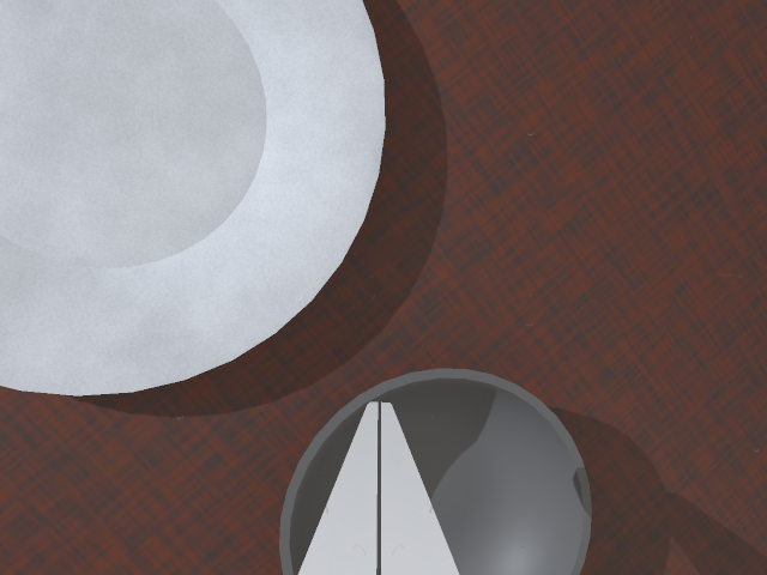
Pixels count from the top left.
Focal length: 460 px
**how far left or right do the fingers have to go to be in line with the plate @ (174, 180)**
left: 6.9 cm

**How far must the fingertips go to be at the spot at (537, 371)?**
10.0 cm

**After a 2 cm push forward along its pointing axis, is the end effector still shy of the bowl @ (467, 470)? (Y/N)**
Y

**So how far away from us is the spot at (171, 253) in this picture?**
15.5 cm

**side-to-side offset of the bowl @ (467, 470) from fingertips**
right: 3.3 cm

